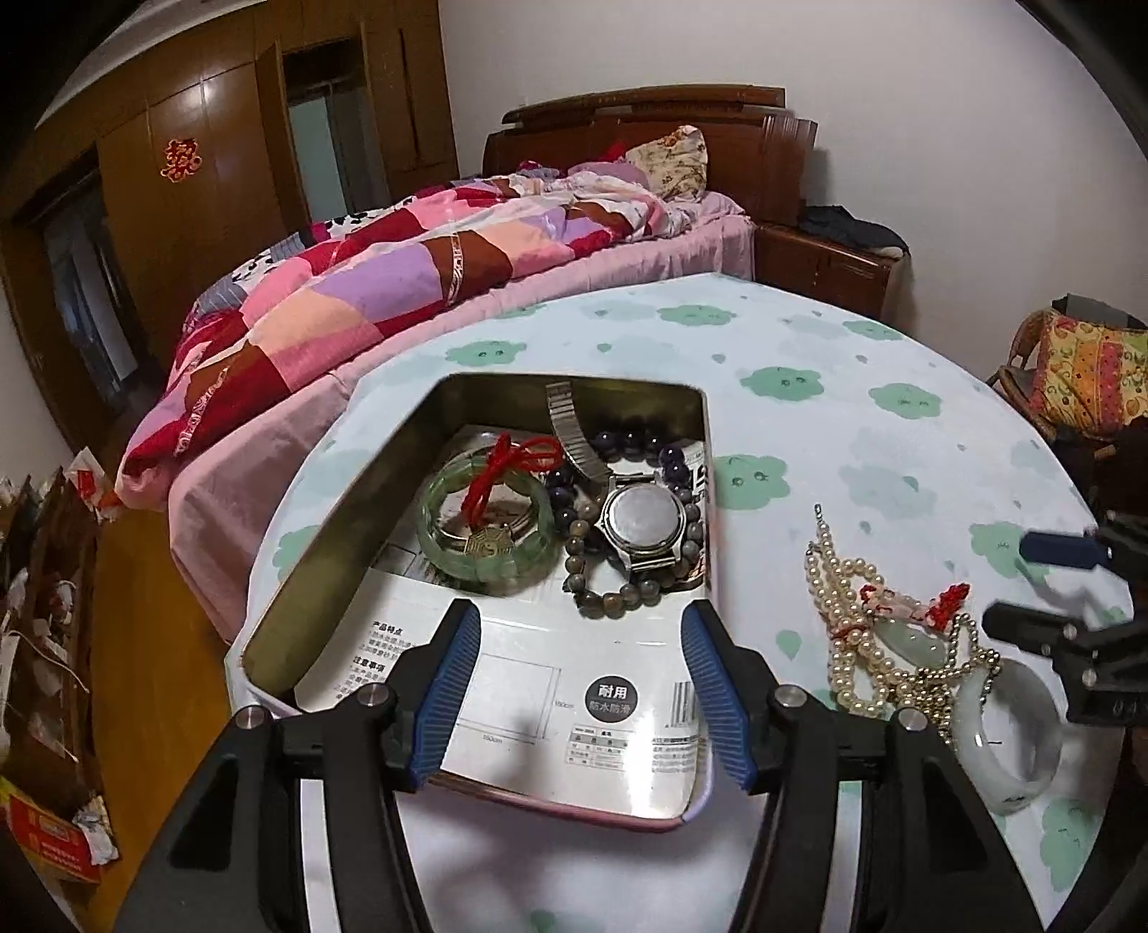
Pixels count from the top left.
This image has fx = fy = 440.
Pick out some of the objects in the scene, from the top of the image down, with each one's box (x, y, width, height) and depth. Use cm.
1. yellow floral cushion: [624, 125, 83, 75], 132.8 cm
2. colorful patchwork quilt: [121, 172, 570, 310], 67.5 cm
3. wooden nightstand: [755, 225, 152, 95], 127.9 cm
4. dark bead bracelet: [590, 418, 94, 49], 23.9 cm
5. green jade bangle: [417, 451, 140, 132], 18.3 cm
6. silver wristwatch: [596, 473, 92, 100], 18.0 cm
7. pearl necklace: [805, 505, 195, 237], 14.9 cm
8. brown bead bracelet: [563, 507, 138, 112], 17.3 cm

